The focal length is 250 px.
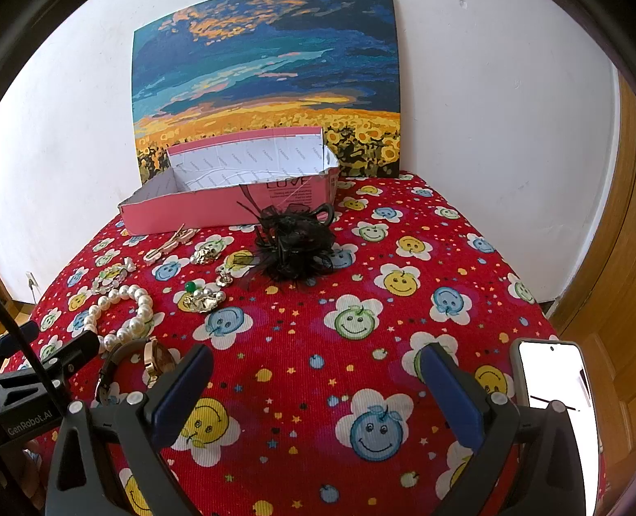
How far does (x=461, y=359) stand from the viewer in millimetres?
123

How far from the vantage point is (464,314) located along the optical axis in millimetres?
153

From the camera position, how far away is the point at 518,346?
0.114m

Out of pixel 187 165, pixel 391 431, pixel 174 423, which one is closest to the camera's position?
pixel 174 423

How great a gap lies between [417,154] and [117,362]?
52.5 centimetres

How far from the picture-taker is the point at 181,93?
32.0cm

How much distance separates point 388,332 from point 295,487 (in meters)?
0.105

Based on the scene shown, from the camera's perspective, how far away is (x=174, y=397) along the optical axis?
6.6cm

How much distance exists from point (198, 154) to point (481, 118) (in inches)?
21.33

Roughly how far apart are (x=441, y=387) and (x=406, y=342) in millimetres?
57

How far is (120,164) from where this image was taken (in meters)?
0.415

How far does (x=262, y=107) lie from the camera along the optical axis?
0.348m

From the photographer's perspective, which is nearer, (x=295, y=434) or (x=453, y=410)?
(x=453, y=410)

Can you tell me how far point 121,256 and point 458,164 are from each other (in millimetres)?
587

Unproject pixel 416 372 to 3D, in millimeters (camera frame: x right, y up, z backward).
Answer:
(55, -63, -120)

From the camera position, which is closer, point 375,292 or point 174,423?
point 174,423

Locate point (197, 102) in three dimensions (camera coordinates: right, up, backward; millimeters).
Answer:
(-204, 272, -333)

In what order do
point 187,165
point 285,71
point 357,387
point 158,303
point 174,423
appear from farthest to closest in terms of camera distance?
point 187,165, point 285,71, point 158,303, point 357,387, point 174,423

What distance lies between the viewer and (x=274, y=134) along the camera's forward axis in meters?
0.350

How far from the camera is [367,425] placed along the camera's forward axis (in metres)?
0.098

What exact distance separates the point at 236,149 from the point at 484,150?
483 millimetres

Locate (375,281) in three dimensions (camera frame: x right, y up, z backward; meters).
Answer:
(0.044, -0.018, -0.188)

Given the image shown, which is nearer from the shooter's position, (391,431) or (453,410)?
(453,410)
